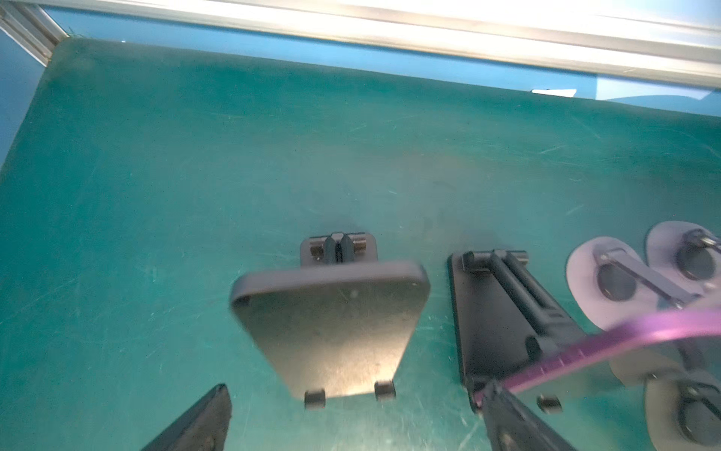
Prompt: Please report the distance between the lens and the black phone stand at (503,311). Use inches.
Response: 8.7 in

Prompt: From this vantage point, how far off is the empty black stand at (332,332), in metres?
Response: 0.108 m

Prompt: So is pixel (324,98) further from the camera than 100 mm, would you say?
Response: yes

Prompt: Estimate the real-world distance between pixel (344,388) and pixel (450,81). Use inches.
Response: 12.4 in

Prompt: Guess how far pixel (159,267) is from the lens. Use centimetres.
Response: 22.6 cm

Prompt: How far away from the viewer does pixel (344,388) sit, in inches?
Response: 7.0 in

